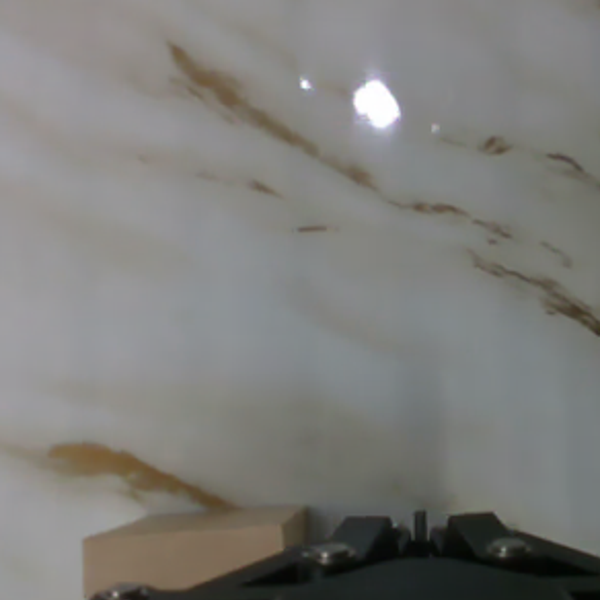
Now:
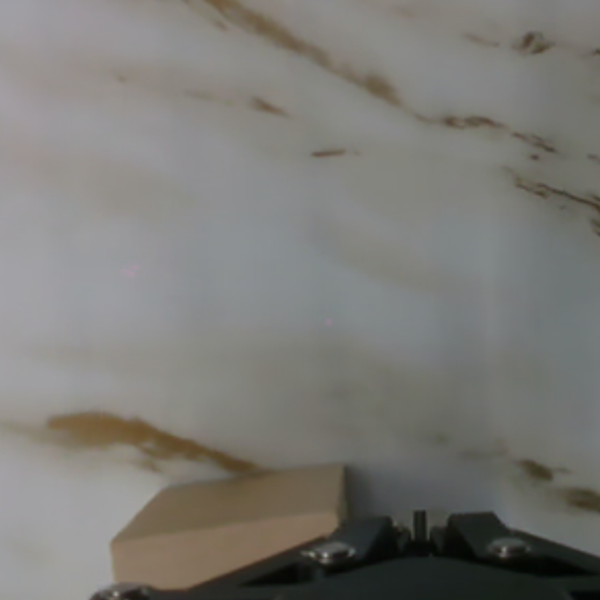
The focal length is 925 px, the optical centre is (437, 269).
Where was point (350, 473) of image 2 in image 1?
[309, 511]
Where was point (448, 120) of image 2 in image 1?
[418, 206]
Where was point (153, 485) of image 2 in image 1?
[133, 513]
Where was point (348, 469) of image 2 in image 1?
[307, 508]
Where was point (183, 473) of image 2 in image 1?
[162, 504]
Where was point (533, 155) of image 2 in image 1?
[491, 239]
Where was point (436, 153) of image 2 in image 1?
[406, 234]
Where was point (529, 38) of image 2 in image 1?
[491, 141]
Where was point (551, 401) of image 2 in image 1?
[497, 461]
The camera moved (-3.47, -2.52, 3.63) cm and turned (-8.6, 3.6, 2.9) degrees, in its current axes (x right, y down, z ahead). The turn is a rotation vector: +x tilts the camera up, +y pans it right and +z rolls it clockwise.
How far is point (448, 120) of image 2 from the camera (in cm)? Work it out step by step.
Same point in image 1: (418, 206)
Lens distortion: small
With the camera's turn undone = (418, 206) rotated by (8.6, -3.6, -2.9) degrees = (352, 66)
Disparity in x = 352 − 448 = -96 px
Pixels from centre = 352 − 437 = -85 px
Depth = (focal length × move right − pixels from centre × move ahead) ÷ disparity = (925 × (-3.47) − (-85) × 3.63) ÷ (-96) = (-3209.75 − (-308.55)) ÷ (-96) = -2901.2 ÷ (-96) = 30.2 cm
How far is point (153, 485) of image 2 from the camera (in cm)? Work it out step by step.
Same point in image 1: (133, 513)
Lens distortion: small
With the camera's turn undone = (133, 513) rotated by (8.6, -3.6, -2.9) degrees = (86, 389)
Disparity in y = 389 − 485 = -96 px
Pixels from centre = 389 − 269 = 120 px
Depth = (focal length × move down − pixels from centre × move ahead) ÷ disparity = (925 × (-2.52) − 120 × 3.63) ÷ (-96) = (-2331 − 435.6) ÷ (-96) = -2766.6 ÷ (-96) = 28.8 cm
